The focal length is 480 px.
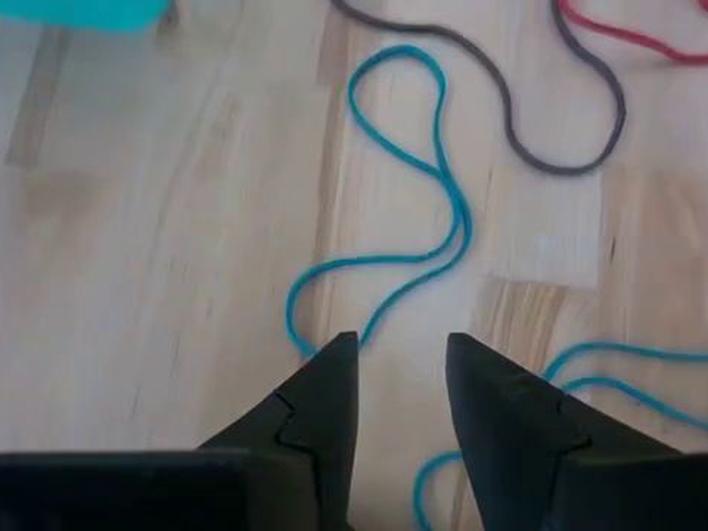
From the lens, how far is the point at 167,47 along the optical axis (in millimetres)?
185

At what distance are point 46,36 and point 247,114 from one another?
3.37 inches

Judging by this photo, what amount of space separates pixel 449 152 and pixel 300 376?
0.400ft

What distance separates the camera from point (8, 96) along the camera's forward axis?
181 mm

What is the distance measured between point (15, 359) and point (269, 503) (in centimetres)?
16.7

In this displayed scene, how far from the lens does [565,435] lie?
6.1cm

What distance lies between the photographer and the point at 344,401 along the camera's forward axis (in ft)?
0.248

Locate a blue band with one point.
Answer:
(459, 221)

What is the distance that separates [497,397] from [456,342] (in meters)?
0.025

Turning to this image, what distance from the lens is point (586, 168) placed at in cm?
17.5

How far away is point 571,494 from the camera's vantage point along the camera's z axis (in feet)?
0.182

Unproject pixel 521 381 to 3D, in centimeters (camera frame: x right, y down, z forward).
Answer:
(2.8, 1.9, 7.9)

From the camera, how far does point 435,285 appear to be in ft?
0.549

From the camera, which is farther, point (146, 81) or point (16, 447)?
point (146, 81)

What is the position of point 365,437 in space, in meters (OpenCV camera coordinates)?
(0.004, 0.057, 0.158)

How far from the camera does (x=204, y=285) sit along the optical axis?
16.8 cm
